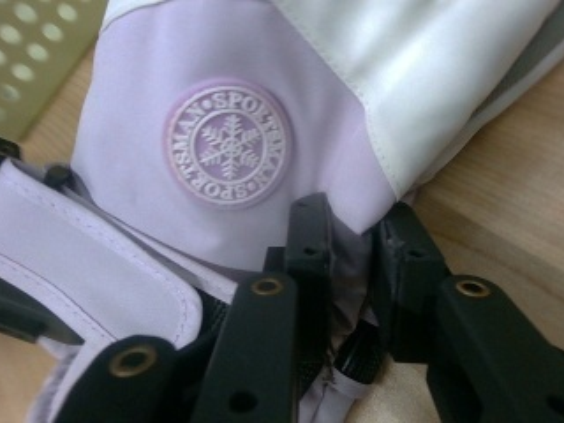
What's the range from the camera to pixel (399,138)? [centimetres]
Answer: 9 centimetres.
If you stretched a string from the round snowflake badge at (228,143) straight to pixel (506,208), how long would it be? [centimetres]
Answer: 8 centimetres.
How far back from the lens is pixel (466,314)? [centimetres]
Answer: 6 centimetres.
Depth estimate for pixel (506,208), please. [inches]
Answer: 4 inches.
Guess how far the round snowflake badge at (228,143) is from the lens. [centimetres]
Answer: 9 centimetres.
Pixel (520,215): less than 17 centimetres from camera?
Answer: Yes.
